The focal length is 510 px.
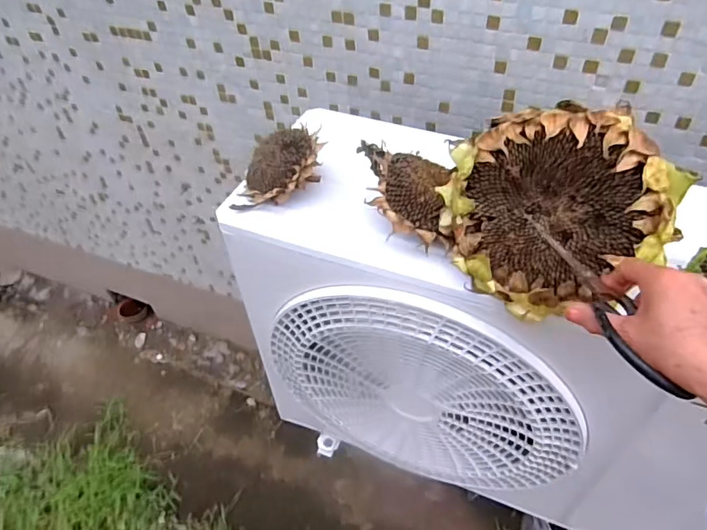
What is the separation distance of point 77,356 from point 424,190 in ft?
5.67

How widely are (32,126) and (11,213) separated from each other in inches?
20.56

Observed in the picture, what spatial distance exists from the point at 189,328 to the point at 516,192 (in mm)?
1613

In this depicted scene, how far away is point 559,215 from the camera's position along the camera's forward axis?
1.709 ft

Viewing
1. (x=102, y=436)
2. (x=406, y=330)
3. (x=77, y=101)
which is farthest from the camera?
(x=102, y=436)

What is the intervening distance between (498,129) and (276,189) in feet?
0.90

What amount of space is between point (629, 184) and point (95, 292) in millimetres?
1967

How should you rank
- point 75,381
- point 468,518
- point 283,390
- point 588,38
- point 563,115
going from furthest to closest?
point 75,381 → point 468,518 → point 283,390 → point 588,38 → point 563,115

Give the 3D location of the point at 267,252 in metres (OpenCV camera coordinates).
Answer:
(-0.118, -0.017, 0.710)

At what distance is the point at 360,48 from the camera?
2.861 feet

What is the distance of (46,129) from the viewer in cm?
138.4

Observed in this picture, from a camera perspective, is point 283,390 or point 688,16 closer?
point 688,16

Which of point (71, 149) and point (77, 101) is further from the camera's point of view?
point (71, 149)

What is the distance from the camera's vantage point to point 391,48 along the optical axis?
84.9 centimetres

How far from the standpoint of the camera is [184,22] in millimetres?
974

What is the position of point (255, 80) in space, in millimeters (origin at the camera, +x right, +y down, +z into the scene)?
(-190, -361, 1010)

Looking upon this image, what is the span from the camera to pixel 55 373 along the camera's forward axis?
1821 millimetres

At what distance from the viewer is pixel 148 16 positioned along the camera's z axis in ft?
3.27

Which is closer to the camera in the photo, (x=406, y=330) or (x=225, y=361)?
(x=406, y=330)

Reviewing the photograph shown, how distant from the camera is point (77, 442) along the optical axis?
5.244 ft

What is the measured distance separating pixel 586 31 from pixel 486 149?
0.33 metres

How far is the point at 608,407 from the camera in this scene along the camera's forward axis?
844mm

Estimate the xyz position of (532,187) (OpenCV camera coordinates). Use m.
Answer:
(0.188, -0.081, 0.526)
